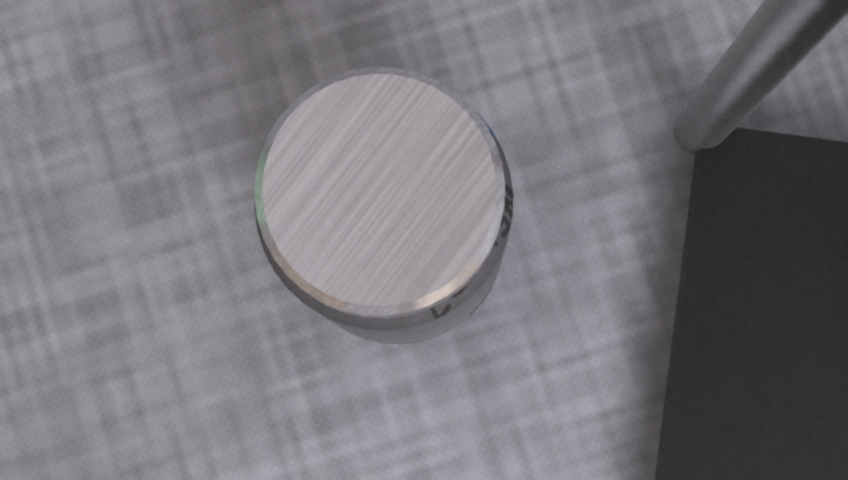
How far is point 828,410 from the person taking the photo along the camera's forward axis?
42.8 centimetres

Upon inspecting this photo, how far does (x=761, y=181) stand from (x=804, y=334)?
0.04 meters

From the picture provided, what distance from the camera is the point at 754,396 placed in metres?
0.43

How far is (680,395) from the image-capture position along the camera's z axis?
42.9 cm

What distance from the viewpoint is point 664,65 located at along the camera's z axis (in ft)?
1.48

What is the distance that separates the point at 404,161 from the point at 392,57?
119 mm

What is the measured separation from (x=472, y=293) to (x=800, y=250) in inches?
4.80

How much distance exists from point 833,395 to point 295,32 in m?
0.19

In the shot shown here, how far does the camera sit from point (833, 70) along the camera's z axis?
450 millimetres

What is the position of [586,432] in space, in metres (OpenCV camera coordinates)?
(0.046, 0.055, 0.440)

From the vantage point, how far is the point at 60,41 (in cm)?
45.6

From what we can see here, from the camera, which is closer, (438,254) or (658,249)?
(438,254)

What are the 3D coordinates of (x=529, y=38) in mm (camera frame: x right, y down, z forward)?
(31, -59, 453)

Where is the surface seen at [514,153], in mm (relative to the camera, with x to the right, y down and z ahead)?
(26, -25, 449)

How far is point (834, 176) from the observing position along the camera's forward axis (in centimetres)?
43.5

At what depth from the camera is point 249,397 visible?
1.456 ft

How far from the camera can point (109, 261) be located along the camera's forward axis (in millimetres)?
449

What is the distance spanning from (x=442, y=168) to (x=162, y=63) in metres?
0.14

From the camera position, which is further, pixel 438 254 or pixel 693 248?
pixel 693 248

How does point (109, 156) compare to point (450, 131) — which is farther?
point (109, 156)
